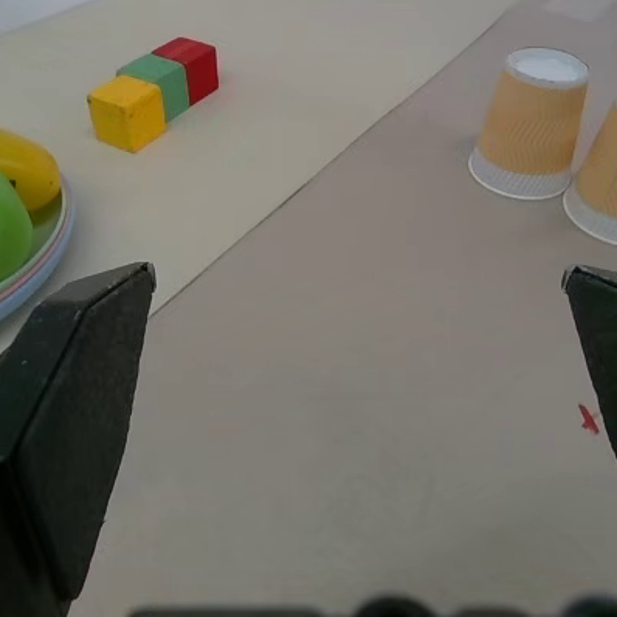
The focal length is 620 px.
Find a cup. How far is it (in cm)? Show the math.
Pixel: (521, 155)
Endpoints: (514, 198), (542, 48)
Size in the image = sqrt((542 - 514)^2 + (198 - 48)^2) = 153 px
Real size ≈ 10.2 cm
Distance from the camera = focal length * real size / size in the image = 620 * 10.2 / 153 = 41.3 cm
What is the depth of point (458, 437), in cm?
28.2
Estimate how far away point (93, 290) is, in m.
0.084
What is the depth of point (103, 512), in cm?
8.0
